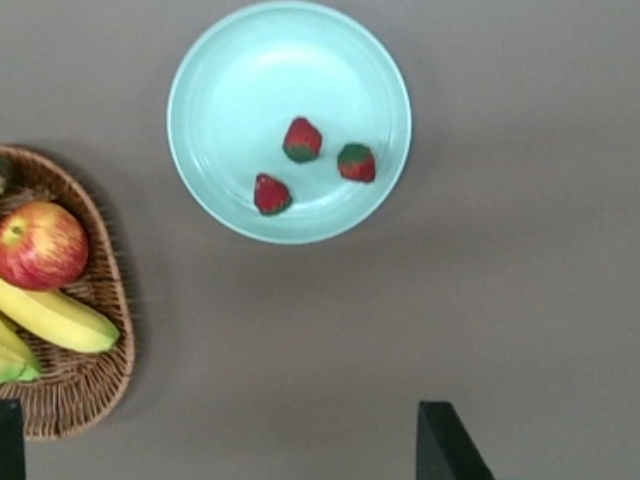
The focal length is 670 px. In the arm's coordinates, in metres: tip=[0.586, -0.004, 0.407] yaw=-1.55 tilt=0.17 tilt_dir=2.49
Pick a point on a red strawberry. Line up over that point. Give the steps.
Red strawberry: at (303, 138)
Going straight down, the gripper lands at: (304, 133)
Error right in the picture ≈ 0.000 m
Error up in the picture ≈ -0.004 m
Picture right, in the arm's axes = (cos(yaw), sin(yaw)) = (cos(-1.55), sin(-1.55)) = (0.021, -1.000)
Picture up, in the arm's axes = (-sin(yaw), cos(yaw)) = (1.000, 0.021)
Move = error right · picture right + error up · picture up = 0.000 · (0.021, -1.000) + (-0.004) · (1.000, 0.021) = (-0.004, 0.000) m
Goal = tip + move = (0.586, -0.004) + (-0.004, 0.000) = (0.582, -0.004) m
Length of the move = √((-0.004)² + 0.000²) = 0.004 m
Lined up before the move (within 0.02 m)? 0.004 < 0.02, so yes
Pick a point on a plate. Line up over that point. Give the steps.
Plate: at (277, 61)
Going straight down, the gripper lands at: (304, 133)
Error right in the picture ≈ -0.023 m
Error up in the picture ≈ 0.056 m
Picture right, in the arm's axes = (cos(yaw), sin(yaw)) = (cos(-1.55), sin(-1.55)) = (0.021, -1.000)
Picture up, in the arm's axes = (-sin(yaw), cos(yaw)) = (1.000, 0.021)
Move = error right · picture right + error up · picture up = -0.023 · (0.021, -1.000) + 0.056 · (1.000, 0.021) = (0.056, 0.024) m
Goal = tip + move = (0.586, -0.004) + (0.056, 0.024) = (0.642, 0.020) m
Length of the move = √(0.056² + 0.024²) = 0.061 m
Lined up before the move (within 0.02 m)? 0.061 ≥ 0.02, so no
